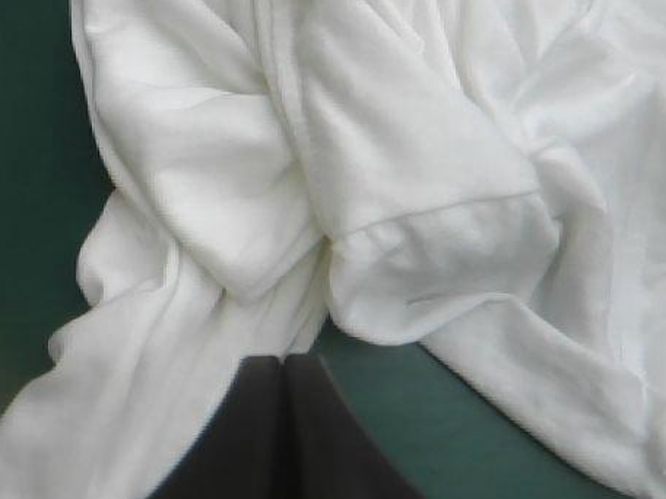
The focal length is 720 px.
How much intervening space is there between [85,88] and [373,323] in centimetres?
11.8

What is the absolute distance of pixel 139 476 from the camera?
208mm

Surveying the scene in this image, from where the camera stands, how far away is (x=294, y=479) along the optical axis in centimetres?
8.9

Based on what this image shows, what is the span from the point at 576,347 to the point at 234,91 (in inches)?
5.46

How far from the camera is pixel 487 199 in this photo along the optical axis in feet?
0.68

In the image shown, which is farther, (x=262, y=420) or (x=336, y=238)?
(x=336, y=238)

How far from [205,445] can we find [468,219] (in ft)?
0.45

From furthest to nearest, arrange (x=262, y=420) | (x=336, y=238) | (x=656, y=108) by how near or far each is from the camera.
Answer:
(x=656, y=108), (x=336, y=238), (x=262, y=420)

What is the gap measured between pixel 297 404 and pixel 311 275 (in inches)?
5.10

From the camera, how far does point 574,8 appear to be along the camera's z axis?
0.23 meters

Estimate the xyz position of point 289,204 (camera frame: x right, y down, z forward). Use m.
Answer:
(-0.013, -0.013, 0.216)

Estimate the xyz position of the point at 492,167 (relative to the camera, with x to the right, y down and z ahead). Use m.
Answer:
(0.045, -0.024, 0.209)

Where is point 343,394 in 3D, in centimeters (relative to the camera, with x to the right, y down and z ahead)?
(0.3, 4.6, 23.2)

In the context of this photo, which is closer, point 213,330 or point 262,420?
point 262,420

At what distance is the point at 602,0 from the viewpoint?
0.26 metres

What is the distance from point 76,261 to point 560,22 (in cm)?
17.0

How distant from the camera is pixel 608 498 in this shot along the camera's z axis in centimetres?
23.4

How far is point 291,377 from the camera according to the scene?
4.19 inches

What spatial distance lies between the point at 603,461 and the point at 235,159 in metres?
0.15

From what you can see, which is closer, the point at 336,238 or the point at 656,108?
the point at 336,238

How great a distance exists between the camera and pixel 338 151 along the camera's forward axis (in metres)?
0.21

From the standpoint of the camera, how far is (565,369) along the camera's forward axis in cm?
23.6

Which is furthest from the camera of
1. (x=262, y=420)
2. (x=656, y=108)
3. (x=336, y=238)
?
(x=656, y=108)
